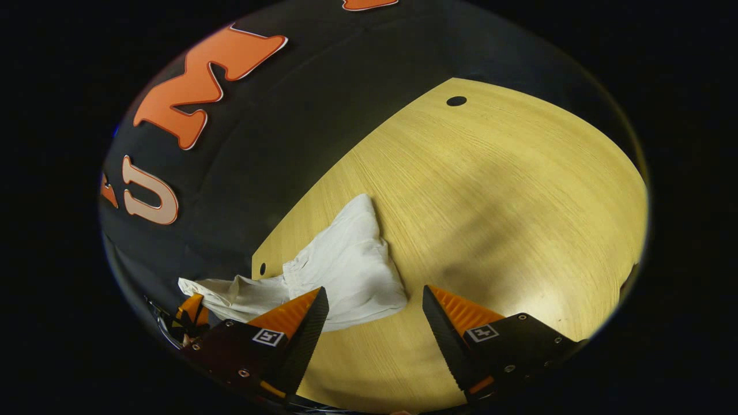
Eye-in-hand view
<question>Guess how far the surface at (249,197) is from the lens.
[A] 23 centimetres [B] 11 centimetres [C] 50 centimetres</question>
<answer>C</answer>
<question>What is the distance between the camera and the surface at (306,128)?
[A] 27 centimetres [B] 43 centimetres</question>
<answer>B</answer>
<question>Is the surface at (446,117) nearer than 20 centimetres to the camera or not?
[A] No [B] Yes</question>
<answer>A</answer>
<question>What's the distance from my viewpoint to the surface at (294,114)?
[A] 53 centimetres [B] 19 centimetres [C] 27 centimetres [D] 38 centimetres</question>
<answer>D</answer>
